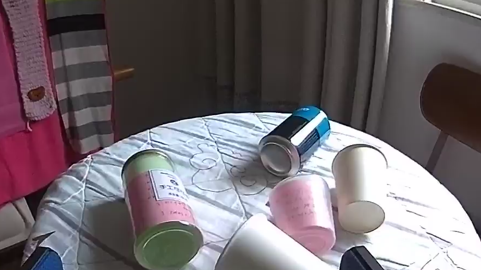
Q1. If I poke the right side of the green-and-pink jar at pixel <168, 237>, as seen in the image, does it move closer to the blue can at pixel <295, 139>?
A1. no

Q2. Which is safer from a crop that removes the bottom part of the photo, the white cup at pixel <358, 166> or the pink cup at pixel <301, 208>?
A2. the white cup

Q3. Suppose a pointer is wrongly resting on the green-and-pink jar at pixel <168, 237> instead of the pink cup at pixel <301, 208>. To fix it, should it slide left or right in the picture?
A3. right

Q4. If your eyes travel down the frame, which of the white cup at pixel <358, 166> or the pink cup at pixel <301, 208> is the final one they meet?
A4. the pink cup

